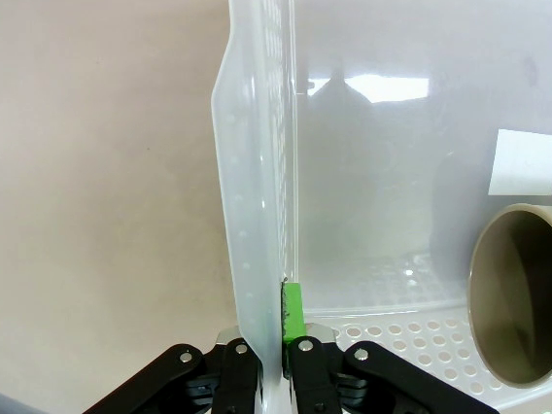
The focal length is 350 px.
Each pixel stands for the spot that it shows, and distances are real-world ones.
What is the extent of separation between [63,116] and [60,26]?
0.050m

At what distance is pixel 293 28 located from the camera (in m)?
0.138

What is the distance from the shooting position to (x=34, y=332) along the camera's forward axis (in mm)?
249

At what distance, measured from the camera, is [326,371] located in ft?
0.295

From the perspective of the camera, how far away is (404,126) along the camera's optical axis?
0.153 m

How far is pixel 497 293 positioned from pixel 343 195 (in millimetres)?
109

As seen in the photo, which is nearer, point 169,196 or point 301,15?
point 301,15

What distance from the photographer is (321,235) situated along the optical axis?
0.591 ft

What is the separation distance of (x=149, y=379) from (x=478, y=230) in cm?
17.6

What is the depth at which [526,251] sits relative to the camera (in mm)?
168

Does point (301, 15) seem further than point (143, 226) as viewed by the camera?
No

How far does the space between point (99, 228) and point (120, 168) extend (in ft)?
0.145

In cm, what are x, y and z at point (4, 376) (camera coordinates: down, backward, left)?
(21.0, -30.2, 33.0)

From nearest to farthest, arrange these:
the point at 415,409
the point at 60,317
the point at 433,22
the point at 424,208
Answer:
the point at 415,409, the point at 433,22, the point at 424,208, the point at 60,317

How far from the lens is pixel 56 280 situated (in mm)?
217

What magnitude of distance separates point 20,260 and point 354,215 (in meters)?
0.237

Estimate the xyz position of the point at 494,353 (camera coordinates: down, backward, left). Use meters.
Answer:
(0.078, -0.152, -0.117)

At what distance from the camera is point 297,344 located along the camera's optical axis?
3.88 inches

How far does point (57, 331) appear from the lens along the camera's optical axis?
0.243 m

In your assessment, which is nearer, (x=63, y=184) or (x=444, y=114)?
(x=444, y=114)

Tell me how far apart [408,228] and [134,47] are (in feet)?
0.544

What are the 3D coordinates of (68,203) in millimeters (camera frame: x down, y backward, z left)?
(-2, -189, 126)

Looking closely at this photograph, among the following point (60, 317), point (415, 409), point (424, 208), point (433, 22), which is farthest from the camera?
point (60, 317)
